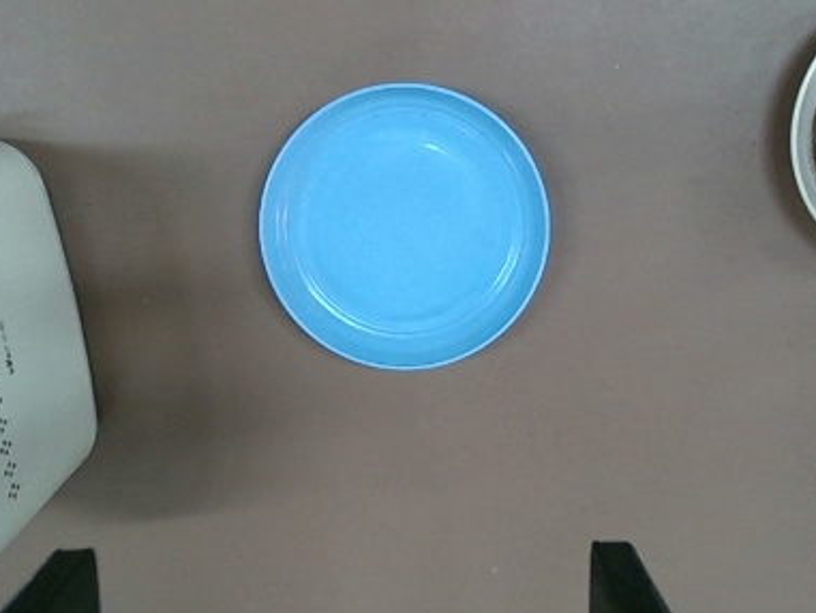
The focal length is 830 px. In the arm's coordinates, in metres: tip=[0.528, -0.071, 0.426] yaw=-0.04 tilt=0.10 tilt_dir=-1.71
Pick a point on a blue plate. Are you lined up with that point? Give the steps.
Blue plate: at (403, 219)
Spot straight below the gripper: (394, 225)
Error right in the picture ~ 0.006 m
Error up in the picture ~ 0.004 m
Picture right, in the arm's axes = (cos(yaw), sin(yaw)) = (cos(-0.04), sin(-0.04)) = (0.999, -0.040)
Picture up, in the arm's axes = (-sin(yaw), cos(yaw)) = (0.040, 0.999)
Move = error right * picture right + error up * picture up = 0.006 * (0.999, -0.040) + 0.004 * (0.040, 0.999) = (0.006, 0.004) m
New position = tip + move = (0.528, -0.071) + (0.006, 0.004) = (0.534, -0.067) m
Distance to move = sqrt(0.006**2 + 0.004**2) = 0.007 m
Lined up (within 0.02 m)? 0.007 < 0.02, so yes
